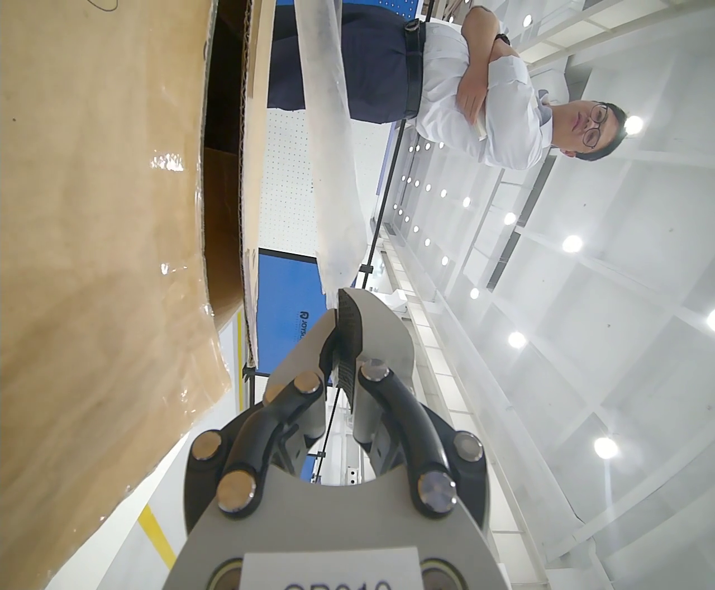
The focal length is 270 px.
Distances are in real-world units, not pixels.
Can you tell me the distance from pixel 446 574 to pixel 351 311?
0.253 ft

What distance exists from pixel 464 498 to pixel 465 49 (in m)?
0.98

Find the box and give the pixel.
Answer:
(101, 234)

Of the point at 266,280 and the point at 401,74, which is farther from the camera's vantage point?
the point at 266,280

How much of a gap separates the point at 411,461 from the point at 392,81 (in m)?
0.91

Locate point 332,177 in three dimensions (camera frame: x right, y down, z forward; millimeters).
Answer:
(-8, -56, 126)

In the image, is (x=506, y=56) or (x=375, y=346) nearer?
(x=375, y=346)

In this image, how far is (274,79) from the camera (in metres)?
0.73

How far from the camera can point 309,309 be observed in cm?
272.7

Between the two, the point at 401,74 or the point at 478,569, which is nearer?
the point at 478,569

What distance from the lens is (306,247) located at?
2.46 m

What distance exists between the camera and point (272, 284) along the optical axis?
2.62m

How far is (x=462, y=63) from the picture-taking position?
2.208 feet

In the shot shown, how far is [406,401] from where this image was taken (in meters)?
0.07

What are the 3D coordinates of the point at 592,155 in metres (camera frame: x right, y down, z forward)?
(0.769, -0.446, 0.774)

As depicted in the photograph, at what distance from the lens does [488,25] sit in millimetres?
636

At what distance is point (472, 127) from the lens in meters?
0.75

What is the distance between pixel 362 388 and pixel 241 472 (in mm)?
37
